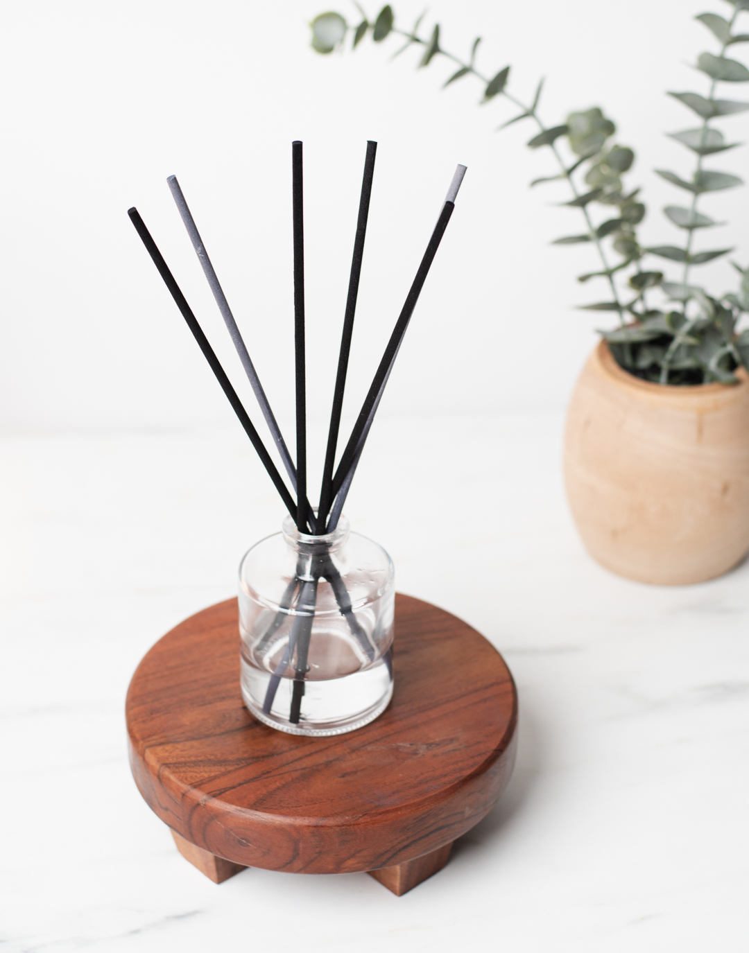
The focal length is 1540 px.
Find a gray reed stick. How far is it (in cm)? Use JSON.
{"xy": [233, 327], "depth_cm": 62.0}
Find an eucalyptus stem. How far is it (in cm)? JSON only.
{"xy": [541, 127], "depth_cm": 81.1}
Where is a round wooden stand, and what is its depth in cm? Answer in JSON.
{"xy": [324, 777], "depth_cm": 63.5}
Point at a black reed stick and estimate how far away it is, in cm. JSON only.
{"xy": [299, 335], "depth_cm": 60.5}
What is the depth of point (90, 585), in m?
0.891
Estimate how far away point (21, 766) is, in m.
0.738
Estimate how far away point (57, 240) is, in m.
1.045
